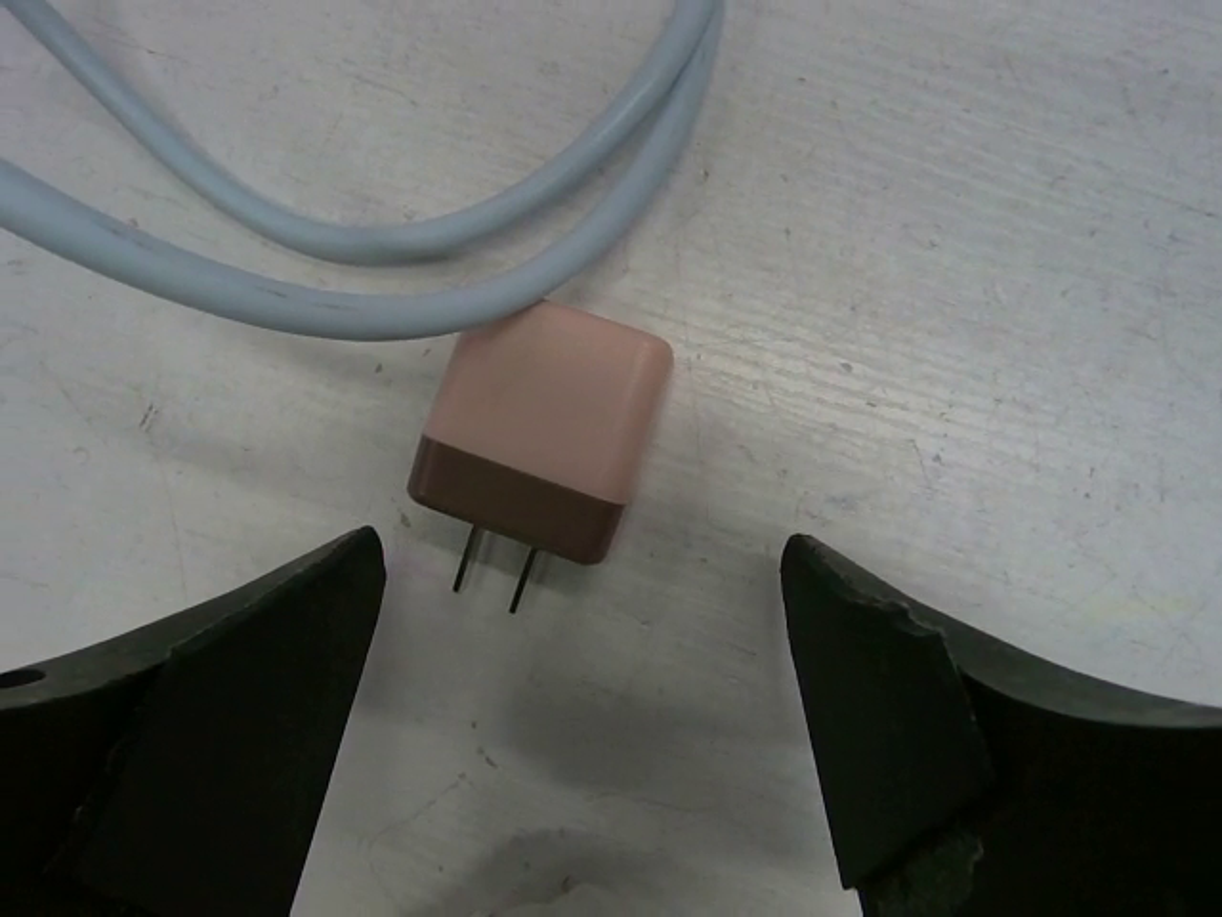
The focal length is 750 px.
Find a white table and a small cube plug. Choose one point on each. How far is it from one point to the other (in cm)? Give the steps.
White table: pixel (955, 287), depth ~ 15.4 cm
Small cube plug: pixel (545, 455), depth ~ 14.1 cm
Difference across the image ~ 9.1 cm
Depth difference = 15.4 - 14.1 = 1.3 cm
Distance = sqrt(difference across the image**2 + depth difference**2) = sqrt(9.1**2 + 1.3**2) = 9.2 cm
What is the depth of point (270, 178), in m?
0.169
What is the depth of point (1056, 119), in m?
0.151
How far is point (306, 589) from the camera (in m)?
0.116
